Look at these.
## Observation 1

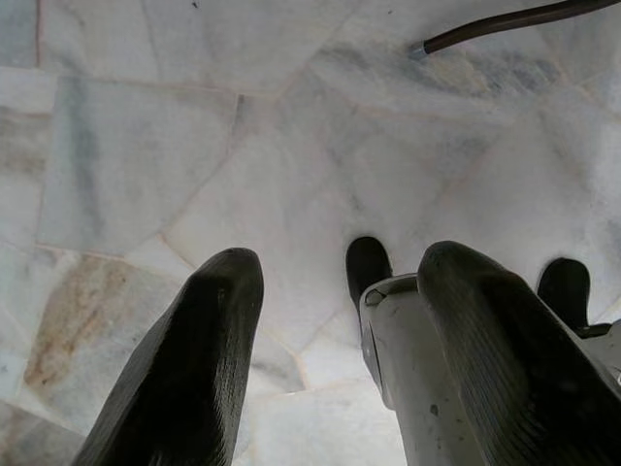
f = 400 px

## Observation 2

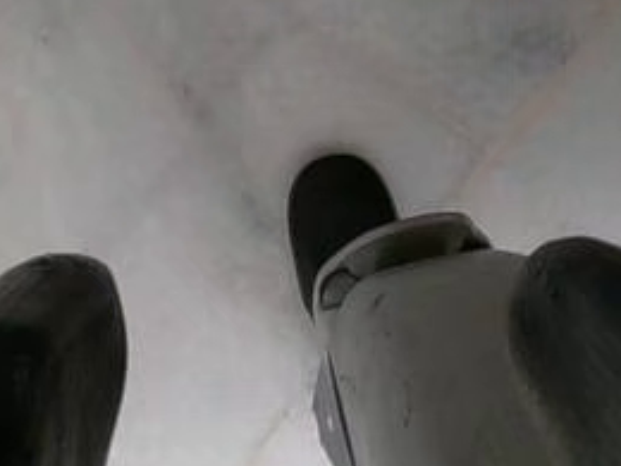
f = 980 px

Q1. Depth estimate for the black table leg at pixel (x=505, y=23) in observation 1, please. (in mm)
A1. 554 millimeters

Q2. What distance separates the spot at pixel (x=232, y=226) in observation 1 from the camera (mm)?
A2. 690 millimeters

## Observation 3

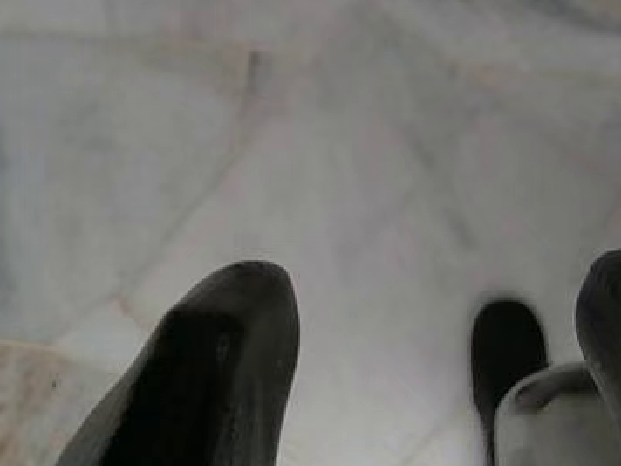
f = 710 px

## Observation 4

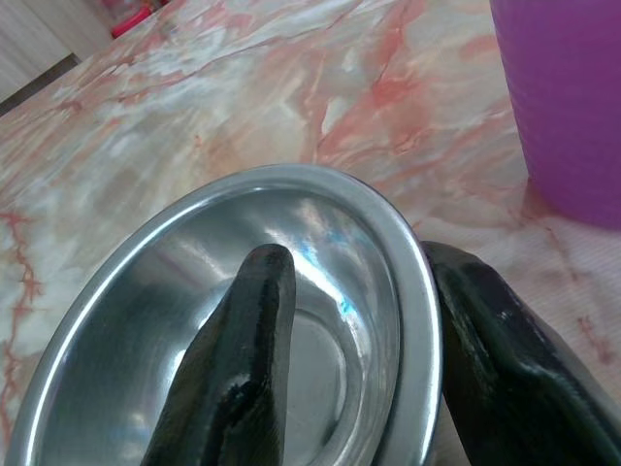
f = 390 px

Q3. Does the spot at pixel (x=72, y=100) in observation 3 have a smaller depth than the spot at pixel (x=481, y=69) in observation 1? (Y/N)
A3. N

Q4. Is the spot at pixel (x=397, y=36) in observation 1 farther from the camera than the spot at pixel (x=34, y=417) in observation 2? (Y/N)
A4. Y

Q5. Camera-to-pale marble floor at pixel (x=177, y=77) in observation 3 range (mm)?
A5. 739 millimeters

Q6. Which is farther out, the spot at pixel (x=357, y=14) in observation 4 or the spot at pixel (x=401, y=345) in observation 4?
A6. the spot at pixel (x=357, y=14) in observation 4

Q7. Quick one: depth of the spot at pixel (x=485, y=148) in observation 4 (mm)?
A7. 151 millimeters

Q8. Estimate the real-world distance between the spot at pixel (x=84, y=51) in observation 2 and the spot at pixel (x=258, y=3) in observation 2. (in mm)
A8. 121 millimeters

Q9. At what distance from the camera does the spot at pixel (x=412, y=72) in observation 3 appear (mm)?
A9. 691 millimeters

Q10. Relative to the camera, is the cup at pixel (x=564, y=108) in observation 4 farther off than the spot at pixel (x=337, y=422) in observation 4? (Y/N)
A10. N

